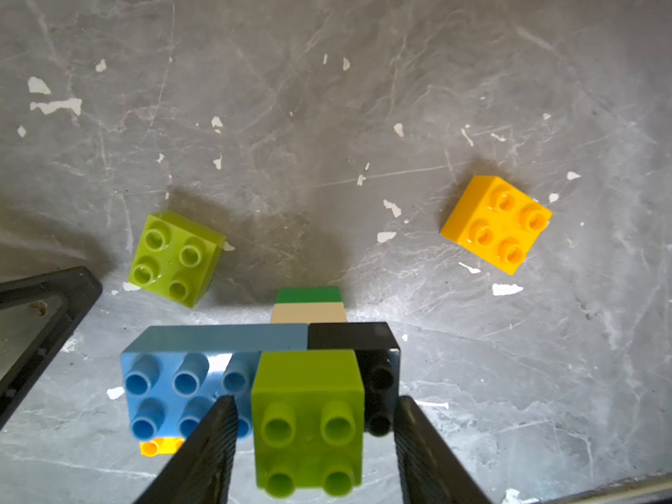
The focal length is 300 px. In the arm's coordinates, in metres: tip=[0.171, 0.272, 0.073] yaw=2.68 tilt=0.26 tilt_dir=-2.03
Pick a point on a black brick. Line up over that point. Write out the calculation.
Black brick: at (355, 336)
Where the gripper would land: (312, 410)
Offset right in the image ≈ 0.016 m
Offset up in the image ≈ 0.015 m
Image right, in the arm's axes = (cos(yaw), sin(yaw)) = (cos(2.68), sin(2.68)) = (-0.895, 0.445)
Image up, in the arm's axes = (-sin(yaw), cos(yaw)) = (-0.445, -0.895)
Move = offset right × image right + offset up × image up = 0.016 × (-0.895, 0.445) + 0.015 × (-0.445, -0.895) = (-0.021, -0.006) m
Goal = tip + move = (0.171, 0.272) + (-0.021, -0.006) = (0.150, 0.266) m
Length of the move = √((-0.021)² + (-0.006)²) = 0.022 m
Lined up to begin with (within 0.02 m)? 0.022 ≥ 0.02, so no
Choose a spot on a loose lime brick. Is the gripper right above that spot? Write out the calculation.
Loose lime brick: at (175, 257)
Where the gripper would land: (312, 410)
Offset right in the image ≈ -0.062 m
Offset up in the image ≈ 0.034 m
Image right, in the arm's axes = (cos(yaw), sin(yaw)) = (cos(2.68), sin(2.68)) = (-0.895, 0.445)
Image up, in the arm's axes = (-sin(yaw), cos(yaw)) = (-0.445, -0.895)
Move = offset right × image right + offset up × image up = -0.062 × (-0.895, 0.445) + 0.034 × (-0.445, -0.895) = (0.040, -0.058) m
Goal = tip + move = (0.171, 0.272) + (0.040, -0.058) = (0.211, 0.214) m
Length of the move = √(0.040² + (-0.058)²) = 0.070 m
Lined up (within 0.02 m)? 0.070 ≥ 0.02, so no
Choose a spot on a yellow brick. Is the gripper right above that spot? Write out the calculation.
Yellow brick: at (496, 223)
Where the gripper would land: (312, 410)
Offset right in the image ≈ 0.083 m
Offset up in the image ≈ 0.049 m
Image right, in the arm's axes = (cos(yaw), sin(yaw)) = (cos(2.68), sin(2.68)) = (-0.895, 0.445)
Image up, in the arm's axes = (-sin(yaw), cos(yaw)) = (-0.445, -0.895)
Move = offset right × image right + offset up × image up = 0.083 × (-0.895, 0.445) + 0.049 × (-0.445, -0.895) = (-0.096, -0.007) m
Goal = tip + move = (0.171, 0.272) + (-0.096, -0.007) = (0.075, 0.265) m
Length of the move = √((-0.096)² + (-0.007)²) = 0.096 m
Lined up (within 0.02 m)? 0.096 ≥ 0.02, so no
